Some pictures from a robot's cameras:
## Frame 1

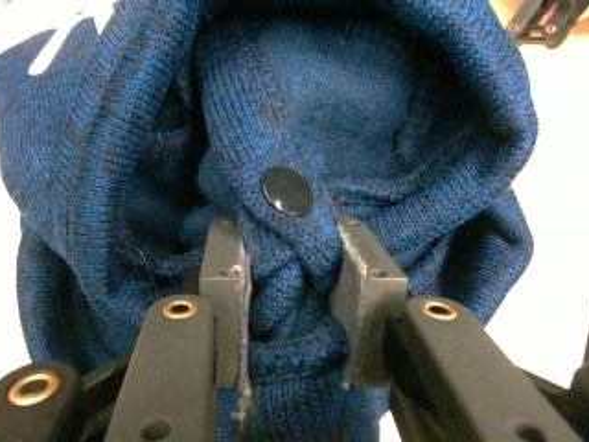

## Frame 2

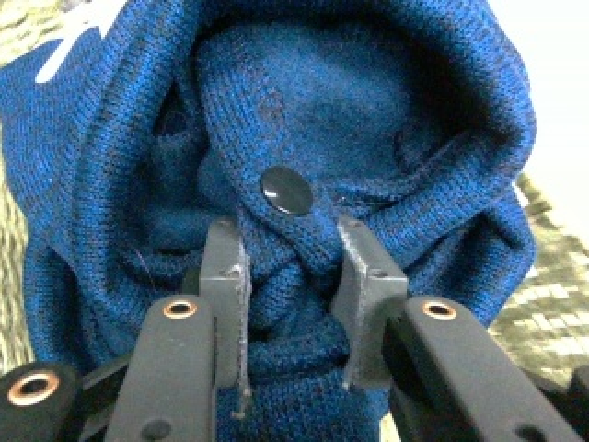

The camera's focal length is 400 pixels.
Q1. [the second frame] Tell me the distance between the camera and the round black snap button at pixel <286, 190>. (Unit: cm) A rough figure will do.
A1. 9cm

